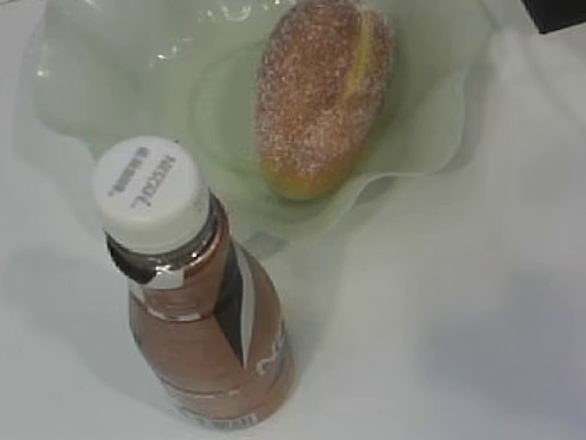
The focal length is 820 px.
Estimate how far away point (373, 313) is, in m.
0.395
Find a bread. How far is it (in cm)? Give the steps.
Position in the image: (328, 59)
Edge pixels: (258, 82), (379, 112)
Size in the image = √((379 - 258)² + (112 - 82)²) = 125 px
True size ≈ 5.8 cm
Distance from the camera = focal length · true size / size in the image = 820 · 5.8 / 125 = 38.0 cm
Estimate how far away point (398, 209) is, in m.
0.419
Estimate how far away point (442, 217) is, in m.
0.417
